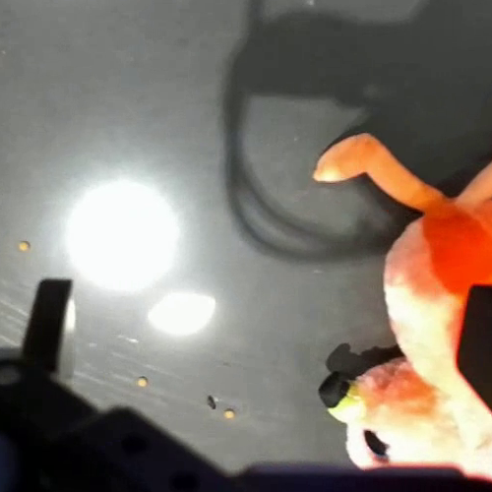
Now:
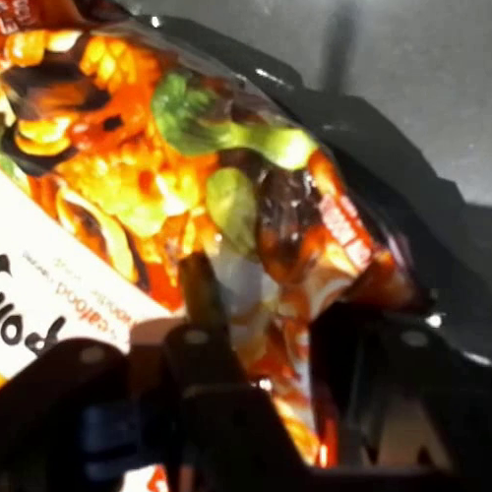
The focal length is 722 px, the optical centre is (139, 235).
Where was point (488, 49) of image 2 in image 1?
[21, 118]
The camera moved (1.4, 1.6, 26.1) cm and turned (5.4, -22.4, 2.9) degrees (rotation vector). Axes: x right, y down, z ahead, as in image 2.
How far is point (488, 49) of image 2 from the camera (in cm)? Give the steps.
Same point in image 1: (21, 118)
Lens distortion: small
Corrected for the turn = (21, 118) rotated by (-5.4, 22.4, -2.9) degrees = (303, 186)
Parallax in x = 303 - 488 = -185 px
Pixels from centre = 303 - 139 = 164 px
Depth = (focal length · move right - pixels from centre · move ahead) / parallax = (722 · 1.4 - 164 · 26.1) / (-185) = (1010.8 - 4280.4) / (-185) = -3269.6 / (-185) = 17.7 cm
